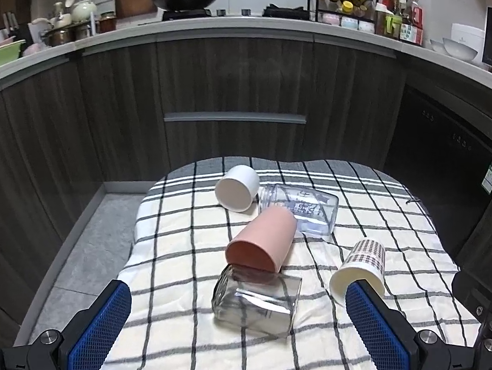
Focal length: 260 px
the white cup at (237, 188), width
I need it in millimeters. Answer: 67 millimeters
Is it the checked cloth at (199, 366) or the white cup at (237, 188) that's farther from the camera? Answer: The white cup
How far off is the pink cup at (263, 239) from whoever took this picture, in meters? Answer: 0.321 meters
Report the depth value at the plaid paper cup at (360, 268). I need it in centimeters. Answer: 28.0 centimeters
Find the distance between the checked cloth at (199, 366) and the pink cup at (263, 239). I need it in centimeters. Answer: 17.2 centimeters
